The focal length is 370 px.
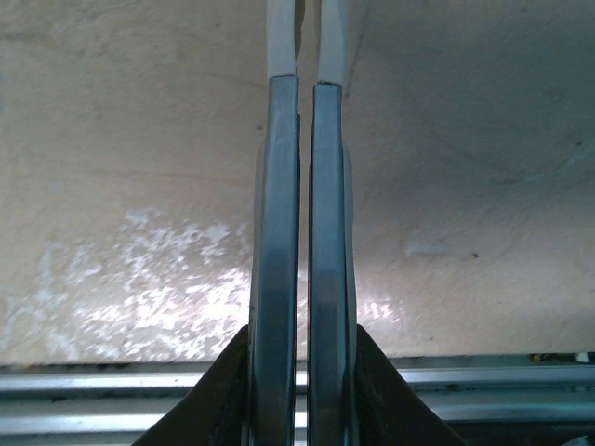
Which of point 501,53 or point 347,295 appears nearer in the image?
point 347,295

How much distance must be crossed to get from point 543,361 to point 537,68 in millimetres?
149

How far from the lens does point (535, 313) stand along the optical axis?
0.183 meters

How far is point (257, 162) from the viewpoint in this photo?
0.569 feet

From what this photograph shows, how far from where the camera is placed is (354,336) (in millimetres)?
80

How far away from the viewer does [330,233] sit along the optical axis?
8.0cm

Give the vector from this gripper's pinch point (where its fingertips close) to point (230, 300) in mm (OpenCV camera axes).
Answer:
(-35, 7, 85)

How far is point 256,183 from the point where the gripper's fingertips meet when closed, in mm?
93

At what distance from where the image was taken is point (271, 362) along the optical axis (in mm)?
73

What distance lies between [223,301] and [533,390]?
17.0 cm

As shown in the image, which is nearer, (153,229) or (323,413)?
(323,413)

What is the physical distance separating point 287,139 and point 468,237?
0.428 feet

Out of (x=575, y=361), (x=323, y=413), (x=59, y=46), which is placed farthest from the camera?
(x=575, y=361)

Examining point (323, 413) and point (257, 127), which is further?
point (257, 127)

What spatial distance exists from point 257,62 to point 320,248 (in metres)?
0.121

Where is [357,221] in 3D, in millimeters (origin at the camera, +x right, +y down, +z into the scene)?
(29, 0, 177)

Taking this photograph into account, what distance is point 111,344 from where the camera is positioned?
0.182 metres

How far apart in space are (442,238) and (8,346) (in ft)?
0.732

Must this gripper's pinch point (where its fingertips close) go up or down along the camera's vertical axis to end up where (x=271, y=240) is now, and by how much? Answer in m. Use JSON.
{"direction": "up", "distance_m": 0.028}

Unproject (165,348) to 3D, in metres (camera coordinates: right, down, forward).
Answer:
(-0.067, 0.065, 0.183)

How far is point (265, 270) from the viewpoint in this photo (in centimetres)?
7.7

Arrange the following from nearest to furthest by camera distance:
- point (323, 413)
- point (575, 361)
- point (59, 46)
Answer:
point (323, 413)
point (59, 46)
point (575, 361)

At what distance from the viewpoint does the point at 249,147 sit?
173 mm

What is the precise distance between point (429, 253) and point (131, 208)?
0.147m

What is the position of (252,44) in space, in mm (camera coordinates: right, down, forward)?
(-21, -82, 167)

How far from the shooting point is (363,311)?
182 mm

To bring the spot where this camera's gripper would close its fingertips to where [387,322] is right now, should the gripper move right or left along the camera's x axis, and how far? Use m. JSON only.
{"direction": "right", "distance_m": 0.044}
